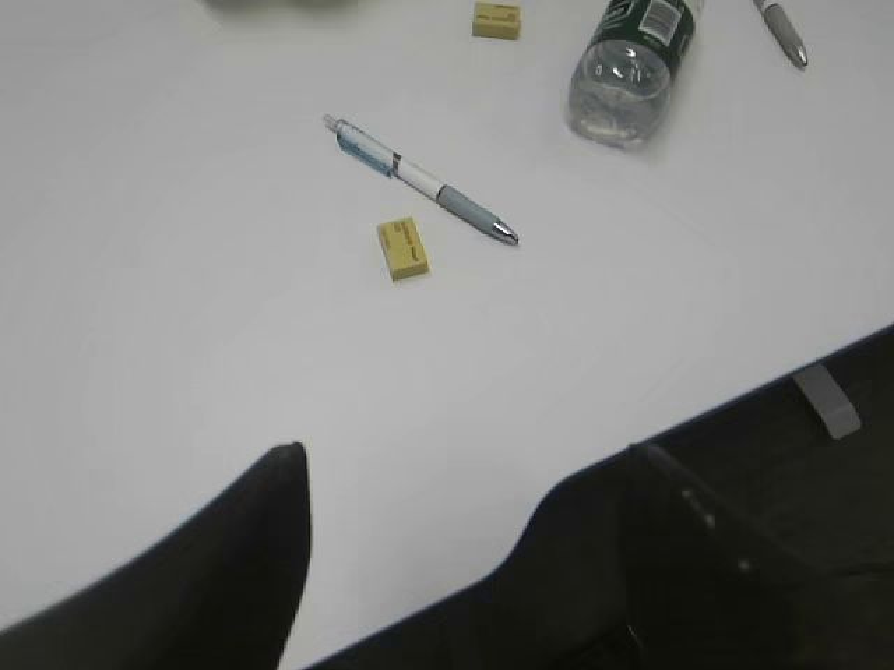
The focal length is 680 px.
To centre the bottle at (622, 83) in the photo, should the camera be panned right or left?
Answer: right
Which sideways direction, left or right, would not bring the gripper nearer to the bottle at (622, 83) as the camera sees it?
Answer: left
